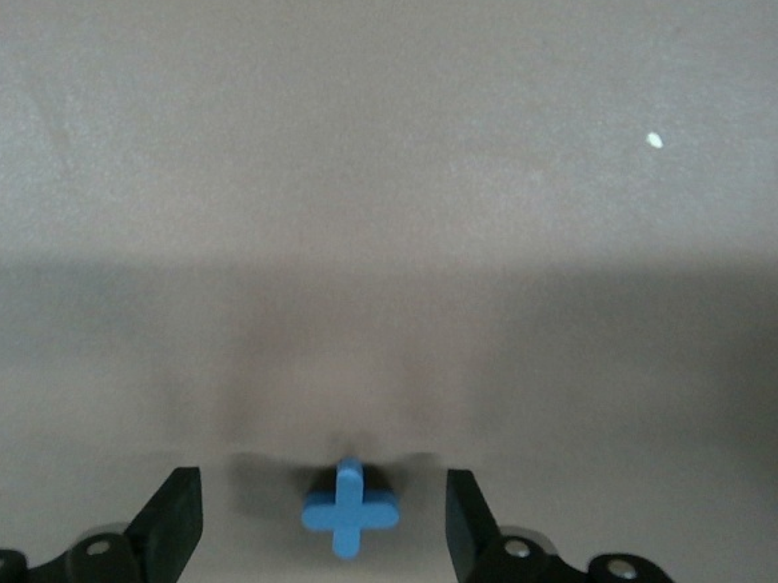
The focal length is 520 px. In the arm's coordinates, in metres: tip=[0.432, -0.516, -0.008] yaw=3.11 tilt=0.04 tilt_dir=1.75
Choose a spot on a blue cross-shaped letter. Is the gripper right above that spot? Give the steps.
Blue cross-shaped letter: at (348, 510)
Where the gripper would land: (322, 506)
Offset right in the image ≈ 0.008 m
Offset up in the image ≈ 0.000 m
Image right, in the arm's axes = (cos(yaw), sin(yaw)) = (cos(3.11), sin(3.11)) = (-1.000, 0.032)
Image up, in the arm's axes = (-sin(yaw), cos(yaw)) = (-0.032, -1.000)
Move = offset right · image right + offset up · image up = 0.008 · (-1.000, 0.032) + 0.000 · (-0.032, -1.000) = (-0.008, 0.000) m
Target = tip + move = (0.432, -0.516) + (-0.008, 0.000) = (0.424, -0.516) m
Distance to move = √((-0.008)² + 0.000²) = 0.008 m
Lined up (within 0.02 m)? 0.008 < 0.02, so yes
